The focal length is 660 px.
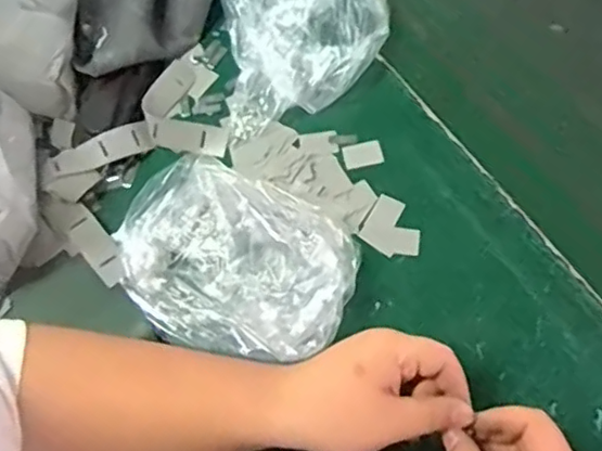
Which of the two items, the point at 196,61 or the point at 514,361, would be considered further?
the point at 196,61

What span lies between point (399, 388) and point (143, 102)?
33.4 centimetres

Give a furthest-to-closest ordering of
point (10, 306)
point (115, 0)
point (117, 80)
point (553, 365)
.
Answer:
1. point (115, 0)
2. point (117, 80)
3. point (10, 306)
4. point (553, 365)

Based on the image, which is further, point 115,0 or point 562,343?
point 115,0

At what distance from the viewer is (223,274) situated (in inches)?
20.08

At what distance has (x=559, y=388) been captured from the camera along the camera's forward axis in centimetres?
46.9

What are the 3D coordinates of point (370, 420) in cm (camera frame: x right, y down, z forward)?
(4.3, 12.1, 40.8)

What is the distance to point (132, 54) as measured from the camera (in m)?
0.594

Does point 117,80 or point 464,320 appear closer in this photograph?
point 464,320

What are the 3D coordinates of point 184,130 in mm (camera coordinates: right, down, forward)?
(-102, -83, 581)

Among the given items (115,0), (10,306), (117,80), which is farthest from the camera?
(115,0)

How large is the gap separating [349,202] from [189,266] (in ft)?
0.461

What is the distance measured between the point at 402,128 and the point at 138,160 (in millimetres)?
233

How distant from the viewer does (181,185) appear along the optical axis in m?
0.532

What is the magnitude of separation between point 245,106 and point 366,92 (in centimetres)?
10.9

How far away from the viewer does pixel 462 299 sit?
504mm

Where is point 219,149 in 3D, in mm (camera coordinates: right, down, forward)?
(-70, -66, 574)

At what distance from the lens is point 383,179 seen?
55.2 cm

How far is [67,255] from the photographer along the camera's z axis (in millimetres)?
535

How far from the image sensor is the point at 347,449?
416 millimetres

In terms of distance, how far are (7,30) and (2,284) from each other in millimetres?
210

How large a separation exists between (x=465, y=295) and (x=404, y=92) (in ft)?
0.635

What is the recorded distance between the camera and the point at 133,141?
57.0 cm
